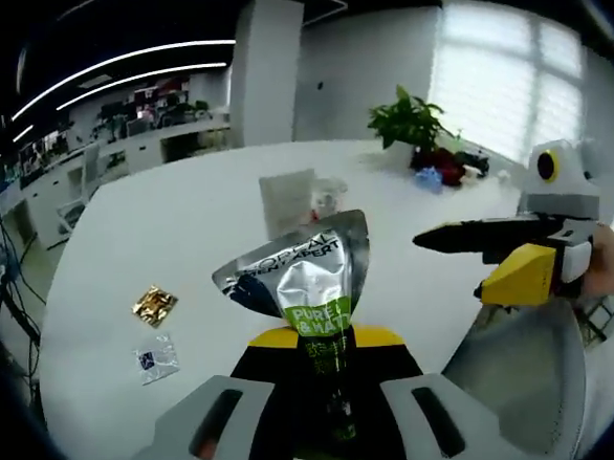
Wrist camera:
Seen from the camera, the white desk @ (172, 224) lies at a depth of 17.8 inches.
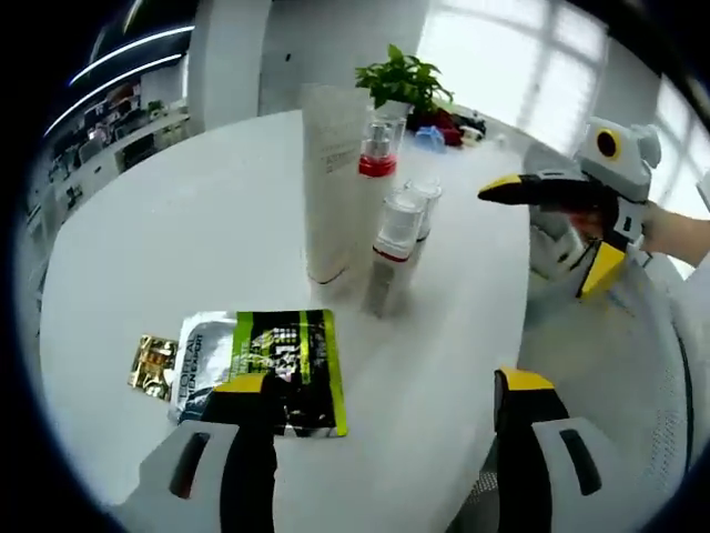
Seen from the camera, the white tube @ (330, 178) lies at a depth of 5.4 inches.
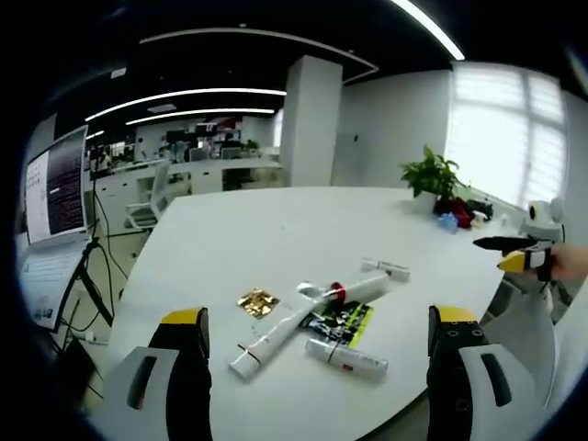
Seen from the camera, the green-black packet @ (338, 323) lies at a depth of 12.1 inches.
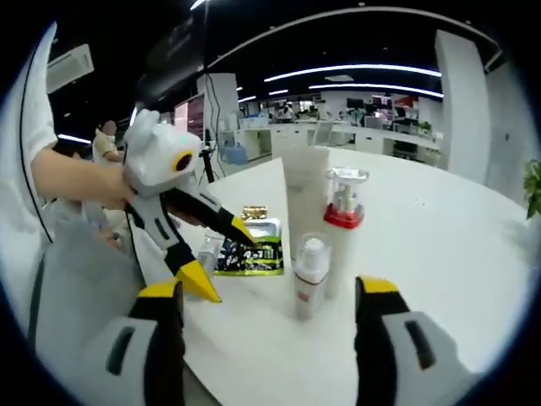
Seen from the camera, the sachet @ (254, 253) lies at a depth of 11.9 inches.
